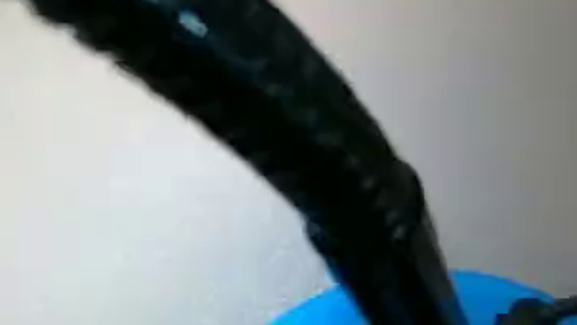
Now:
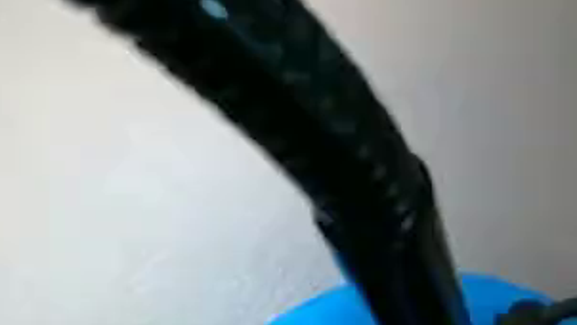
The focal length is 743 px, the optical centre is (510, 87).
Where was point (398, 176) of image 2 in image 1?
[387, 186]
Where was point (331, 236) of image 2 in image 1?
[321, 246]
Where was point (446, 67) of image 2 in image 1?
[445, 64]
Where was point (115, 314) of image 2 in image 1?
[117, 314]
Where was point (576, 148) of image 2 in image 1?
[576, 144]
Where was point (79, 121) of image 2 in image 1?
[79, 121]
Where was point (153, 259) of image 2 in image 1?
[154, 258]
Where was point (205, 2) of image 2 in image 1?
[183, 19]
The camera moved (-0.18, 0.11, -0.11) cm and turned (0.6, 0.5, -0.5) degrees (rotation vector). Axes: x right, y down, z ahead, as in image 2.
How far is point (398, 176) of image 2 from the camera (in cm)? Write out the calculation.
In image 1: (387, 186)
Lens distortion: small
Without the rotation = (387, 186) rotated by (-0.6, -0.5, 0.5) degrees = (379, 193)
Shift in x = 379 - 398 = -19 px
Pixels from centre = 379 - 510 = -131 px
Depth = (focal length * move right - pixels from centre * move ahead) / shift = (743 * (-0.18) - (-131) * (-0.11)) / (-19) = (-133.74 - 14.41) / (-19) = -148.15 / (-19) = 7.8 cm
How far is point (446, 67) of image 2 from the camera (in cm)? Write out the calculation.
In image 1: (445, 64)
Lens distortion: small
Without the rotation = (445, 64) rotated by (-0.6, -0.5, 0.5) degrees = (439, 71)
Shift in x = 439 - 446 = -7 px, too small to triangulate
Estimated depth ~ 22.4 cm
